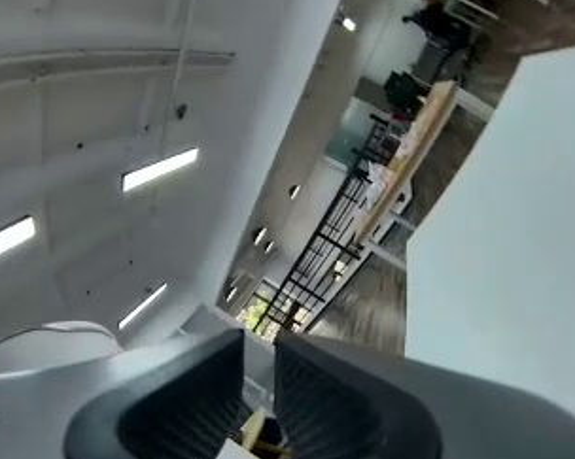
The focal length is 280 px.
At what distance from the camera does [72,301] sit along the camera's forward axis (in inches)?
151.51

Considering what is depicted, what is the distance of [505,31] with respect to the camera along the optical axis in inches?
110.31

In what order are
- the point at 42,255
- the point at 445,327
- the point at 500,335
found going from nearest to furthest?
the point at 500,335
the point at 445,327
the point at 42,255

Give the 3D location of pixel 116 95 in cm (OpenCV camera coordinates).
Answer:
(-183.2, -142.2, 252.9)

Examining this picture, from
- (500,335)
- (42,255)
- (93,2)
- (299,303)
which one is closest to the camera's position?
(500,335)

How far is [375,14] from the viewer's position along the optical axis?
5.01 metres

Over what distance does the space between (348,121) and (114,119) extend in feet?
13.66

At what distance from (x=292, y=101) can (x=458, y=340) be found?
4.09 metres

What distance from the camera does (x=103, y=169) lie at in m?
3.02

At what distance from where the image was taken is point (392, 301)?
113.16 inches

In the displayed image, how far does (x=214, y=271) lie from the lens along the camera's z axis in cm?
619.9

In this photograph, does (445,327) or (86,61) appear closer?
(445,327)

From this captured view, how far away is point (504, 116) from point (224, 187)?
483.5cm

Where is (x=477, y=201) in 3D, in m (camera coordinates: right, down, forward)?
(0.392, -0.050, 0.537)

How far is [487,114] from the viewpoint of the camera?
137.2 centimetres

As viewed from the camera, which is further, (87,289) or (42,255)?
(87,289)

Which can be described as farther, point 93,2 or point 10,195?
point 10,195

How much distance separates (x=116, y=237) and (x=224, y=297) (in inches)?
122.09

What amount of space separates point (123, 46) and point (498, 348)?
3.20 metres

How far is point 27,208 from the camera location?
7.504 ft

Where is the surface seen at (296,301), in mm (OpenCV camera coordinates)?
(179, 1433, 5677)

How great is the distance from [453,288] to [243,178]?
4605 millimetres

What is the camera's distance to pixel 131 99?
108.81 inches
